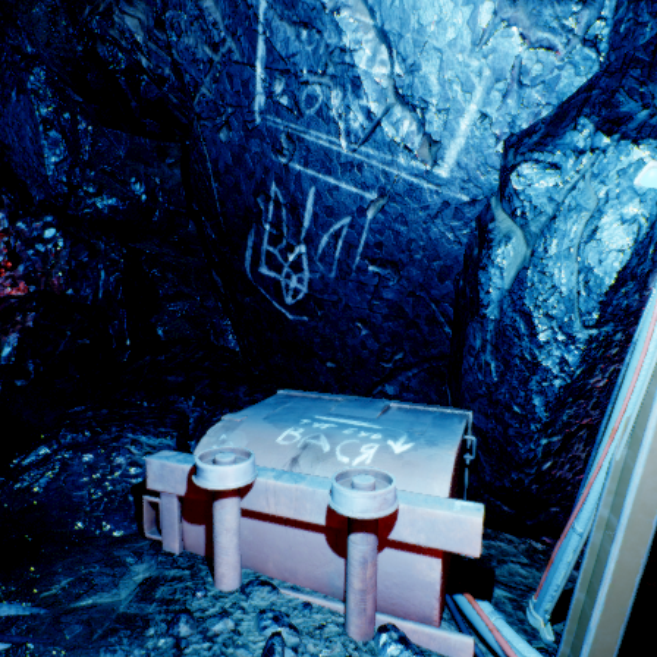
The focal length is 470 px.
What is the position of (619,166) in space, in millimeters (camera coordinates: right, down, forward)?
(1296, -713, 2096)

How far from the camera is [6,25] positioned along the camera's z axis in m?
4.71

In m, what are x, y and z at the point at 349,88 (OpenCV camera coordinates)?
(0.12, -1.33, 2.70)

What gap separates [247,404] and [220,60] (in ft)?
7.73

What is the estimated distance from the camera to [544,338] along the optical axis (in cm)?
238

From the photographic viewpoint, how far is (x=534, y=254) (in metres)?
2.37

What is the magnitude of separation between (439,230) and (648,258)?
1.14m

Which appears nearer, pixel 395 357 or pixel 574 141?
pixel 574 141

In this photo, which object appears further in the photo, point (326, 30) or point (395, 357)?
point (395, 357)

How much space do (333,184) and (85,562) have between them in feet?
8.20

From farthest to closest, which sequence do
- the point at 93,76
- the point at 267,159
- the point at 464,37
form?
the point at 93,76, the point at 267,159, the point at 464,37

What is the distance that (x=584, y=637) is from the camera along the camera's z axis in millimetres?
1698

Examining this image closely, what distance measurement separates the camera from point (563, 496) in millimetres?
2688

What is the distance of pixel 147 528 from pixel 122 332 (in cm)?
283

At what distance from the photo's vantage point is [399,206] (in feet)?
9.52

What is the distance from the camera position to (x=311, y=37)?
2.63m

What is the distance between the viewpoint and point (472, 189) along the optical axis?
106 inches

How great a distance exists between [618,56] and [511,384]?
63.8 inches

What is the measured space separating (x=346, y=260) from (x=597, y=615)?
238 centimetres

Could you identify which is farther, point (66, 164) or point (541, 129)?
point (66, 164)

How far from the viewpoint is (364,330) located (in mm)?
3532

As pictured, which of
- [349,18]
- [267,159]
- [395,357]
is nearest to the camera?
[349,18]

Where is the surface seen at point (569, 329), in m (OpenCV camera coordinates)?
(1.20, 0.01, 2.30)
